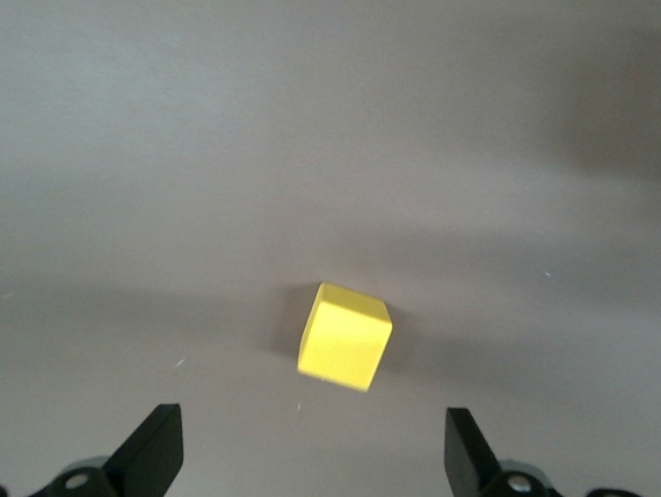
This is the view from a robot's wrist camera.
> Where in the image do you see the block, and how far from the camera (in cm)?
(344,337), 28.9 centimeters
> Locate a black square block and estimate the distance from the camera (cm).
Not in the image.
